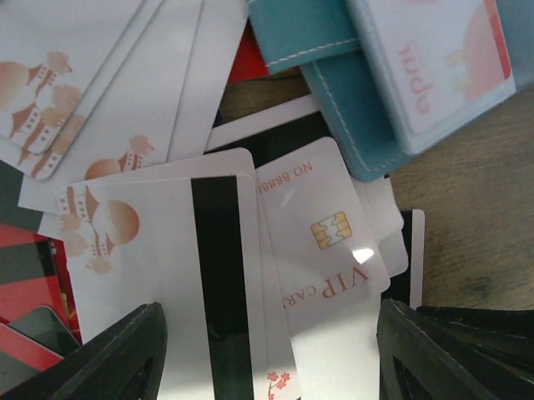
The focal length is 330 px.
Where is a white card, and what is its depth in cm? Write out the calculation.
Location: (127, 133)
Edges: (104, 98), (168, 148)
Apparent size = √((168 - 104)² + (148 - 98)²) = 81 px
Actual size ≈ 2.2 cm
Depth = focal length × actual size / apparent size = 330 × 2.2 / 81 = 9.0 cm
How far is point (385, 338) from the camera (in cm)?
9.3
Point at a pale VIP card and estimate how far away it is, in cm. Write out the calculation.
Location: (330, 268)
Edges: (273, 249), (364, 215)
Apparent size = √((364 - 273)² + (249 - 215)²) = 97 px
Actual size ≈ 3.3 cm
Depth = focal length × actual size / apparent size = 330 × 3.3 / 97 = 11.2 cm
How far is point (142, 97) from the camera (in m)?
0.09
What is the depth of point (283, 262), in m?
0.10
